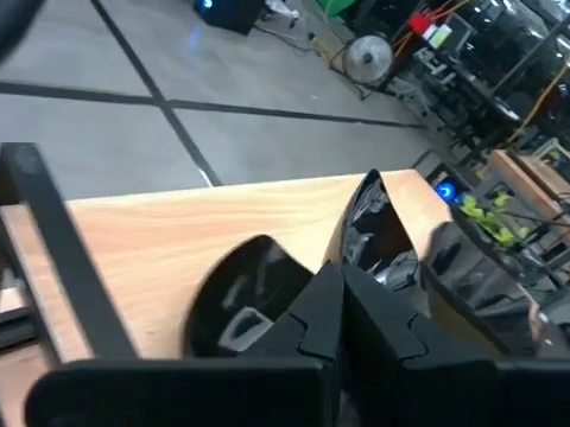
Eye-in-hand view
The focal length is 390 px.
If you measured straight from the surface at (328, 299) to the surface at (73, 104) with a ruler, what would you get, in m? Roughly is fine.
Best guess: 1.90 m.
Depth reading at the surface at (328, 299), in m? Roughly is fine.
The camera is 0.08 m from the surface at (328, 299).
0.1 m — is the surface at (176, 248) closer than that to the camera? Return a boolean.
false
